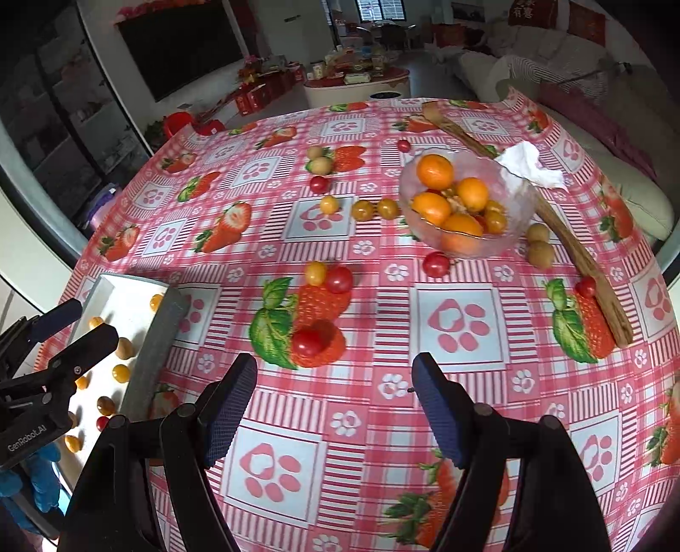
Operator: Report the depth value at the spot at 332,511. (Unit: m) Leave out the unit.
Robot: 0.126
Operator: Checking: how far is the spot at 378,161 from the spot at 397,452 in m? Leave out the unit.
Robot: 0.324
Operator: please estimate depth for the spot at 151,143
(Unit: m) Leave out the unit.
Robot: 1.489
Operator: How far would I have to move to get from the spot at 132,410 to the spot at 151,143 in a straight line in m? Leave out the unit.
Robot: 2.260
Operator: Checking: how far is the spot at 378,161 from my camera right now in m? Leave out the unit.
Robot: 0.311
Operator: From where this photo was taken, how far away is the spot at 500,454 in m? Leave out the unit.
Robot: 0.049
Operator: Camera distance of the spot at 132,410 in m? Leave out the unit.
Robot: 0.166
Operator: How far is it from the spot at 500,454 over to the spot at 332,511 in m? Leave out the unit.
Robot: 0.135
